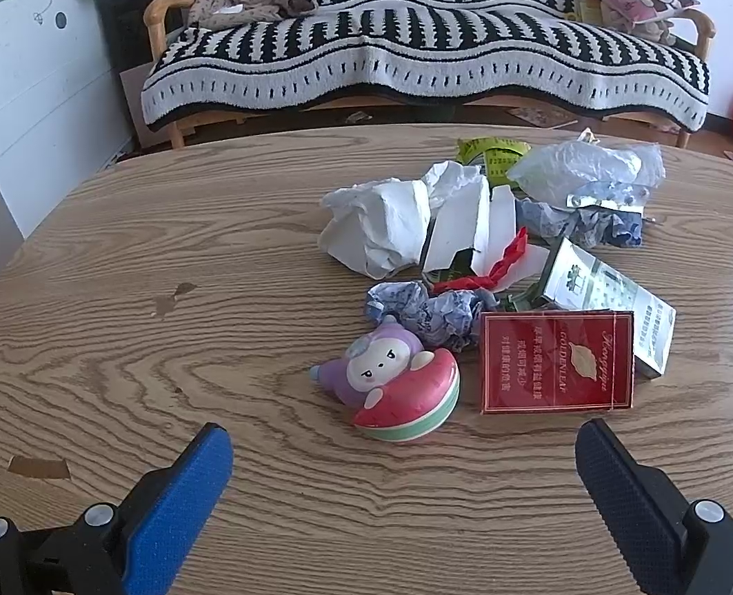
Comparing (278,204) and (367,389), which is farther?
(278,204)

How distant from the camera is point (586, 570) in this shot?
16.1cm

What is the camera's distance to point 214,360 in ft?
0.897

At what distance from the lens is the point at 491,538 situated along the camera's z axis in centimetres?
18.2

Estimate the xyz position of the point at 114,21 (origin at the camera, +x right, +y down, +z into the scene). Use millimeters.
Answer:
(-988, -1050, 1156)

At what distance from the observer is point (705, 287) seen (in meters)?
0.285

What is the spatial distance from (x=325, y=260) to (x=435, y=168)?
0.117 meters

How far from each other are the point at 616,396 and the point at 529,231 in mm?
170

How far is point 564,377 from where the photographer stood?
21.0 cm

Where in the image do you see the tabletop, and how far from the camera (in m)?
[274, 548], 0.186 m

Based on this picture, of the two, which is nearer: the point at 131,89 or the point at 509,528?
the point at 509,528

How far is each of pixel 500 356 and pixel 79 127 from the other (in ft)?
5.243

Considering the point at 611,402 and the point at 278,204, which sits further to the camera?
the point at 278,204

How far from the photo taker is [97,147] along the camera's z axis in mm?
1303

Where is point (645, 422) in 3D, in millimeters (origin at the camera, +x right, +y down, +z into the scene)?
(171, 77, 213)

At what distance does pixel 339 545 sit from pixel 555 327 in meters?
0.162

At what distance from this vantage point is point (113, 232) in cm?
39.6

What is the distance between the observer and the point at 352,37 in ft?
2.952
